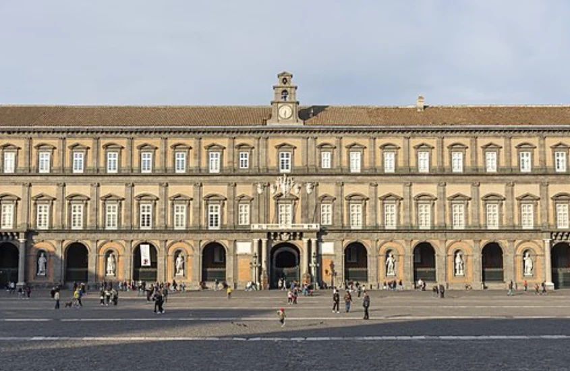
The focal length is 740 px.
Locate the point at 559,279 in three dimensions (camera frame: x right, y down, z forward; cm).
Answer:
(2345, 804, 6325)

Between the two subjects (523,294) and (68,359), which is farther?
(523,294)

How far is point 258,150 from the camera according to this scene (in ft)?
208

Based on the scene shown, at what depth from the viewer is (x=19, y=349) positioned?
2322 centimetres

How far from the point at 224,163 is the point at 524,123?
25876mm

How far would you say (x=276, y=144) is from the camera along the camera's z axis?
63.3 m

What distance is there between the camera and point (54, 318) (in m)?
34.5

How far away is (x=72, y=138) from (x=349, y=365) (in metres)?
48.5

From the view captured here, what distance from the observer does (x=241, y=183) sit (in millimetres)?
62969

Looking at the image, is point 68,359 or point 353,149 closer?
point 68,359

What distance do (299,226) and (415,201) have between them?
1011 centimetres

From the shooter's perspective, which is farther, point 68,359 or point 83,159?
point 83,159

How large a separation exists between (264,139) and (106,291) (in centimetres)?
2205

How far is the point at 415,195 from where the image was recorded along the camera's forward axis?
206 feet

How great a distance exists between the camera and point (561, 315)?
35.5 m

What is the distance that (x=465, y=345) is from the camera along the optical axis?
2384 centimetres

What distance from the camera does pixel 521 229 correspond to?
6206 centimetres

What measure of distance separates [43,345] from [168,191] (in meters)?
39.1

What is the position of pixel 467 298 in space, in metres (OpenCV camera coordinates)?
(12.31, 7.63, 50.03)

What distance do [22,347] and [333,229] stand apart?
40576 mm

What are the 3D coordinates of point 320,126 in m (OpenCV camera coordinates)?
(2.98, -5.02, 63.00)
